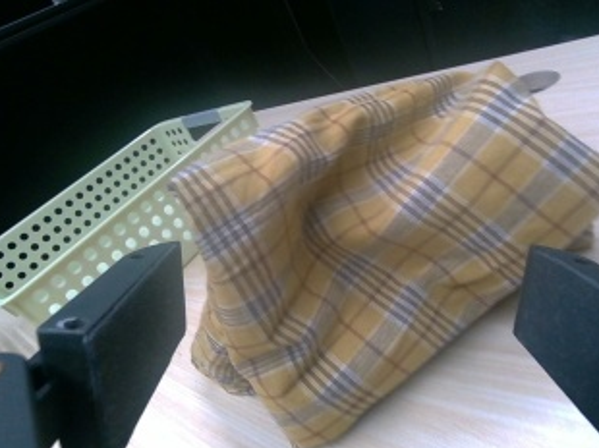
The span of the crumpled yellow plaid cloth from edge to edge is 12.4 centimetres.
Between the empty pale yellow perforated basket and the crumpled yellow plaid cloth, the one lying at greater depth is the empty pale yellow perforated basket.
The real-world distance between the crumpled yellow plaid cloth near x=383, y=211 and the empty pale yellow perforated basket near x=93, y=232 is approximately 24.8 centimetres.
